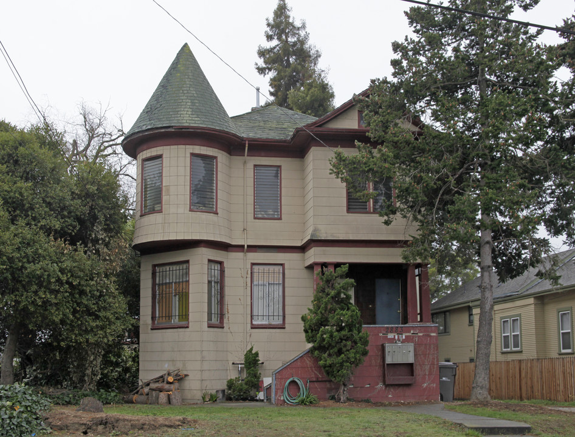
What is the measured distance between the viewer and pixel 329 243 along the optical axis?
60.4ft

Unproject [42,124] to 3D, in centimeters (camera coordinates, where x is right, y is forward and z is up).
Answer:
(-831, 2188, 319)

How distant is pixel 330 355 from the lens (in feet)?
51.0

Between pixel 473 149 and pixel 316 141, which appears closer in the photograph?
pixel 473 149

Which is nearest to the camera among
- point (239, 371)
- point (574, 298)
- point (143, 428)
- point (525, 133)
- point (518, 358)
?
point (143, 428)

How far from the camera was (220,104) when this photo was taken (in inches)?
776

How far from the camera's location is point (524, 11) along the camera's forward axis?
55.5 feet

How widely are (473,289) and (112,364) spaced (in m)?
19.1

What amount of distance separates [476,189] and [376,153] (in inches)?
156

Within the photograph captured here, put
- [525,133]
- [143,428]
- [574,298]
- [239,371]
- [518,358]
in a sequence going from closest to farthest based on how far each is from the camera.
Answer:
[143,428], [525,133], [239,371], [574,298], [518,358]

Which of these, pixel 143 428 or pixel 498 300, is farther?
pixel 498 300

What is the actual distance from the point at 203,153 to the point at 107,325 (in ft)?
18.0

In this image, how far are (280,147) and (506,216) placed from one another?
23.9ft

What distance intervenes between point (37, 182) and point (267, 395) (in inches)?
323

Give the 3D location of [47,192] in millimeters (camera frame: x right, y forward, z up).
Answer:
(-6256, 16766, 672)

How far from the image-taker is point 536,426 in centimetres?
1188

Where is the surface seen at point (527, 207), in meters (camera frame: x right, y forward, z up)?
(5.63, 15.08, 0.25)

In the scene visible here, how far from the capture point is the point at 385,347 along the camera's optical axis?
16609 mm

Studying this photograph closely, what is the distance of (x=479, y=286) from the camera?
16.7m

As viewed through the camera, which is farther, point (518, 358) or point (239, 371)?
point (518, 358)

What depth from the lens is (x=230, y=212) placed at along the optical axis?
62.9 feet

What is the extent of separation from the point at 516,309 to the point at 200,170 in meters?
14.9

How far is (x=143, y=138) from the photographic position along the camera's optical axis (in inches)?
736
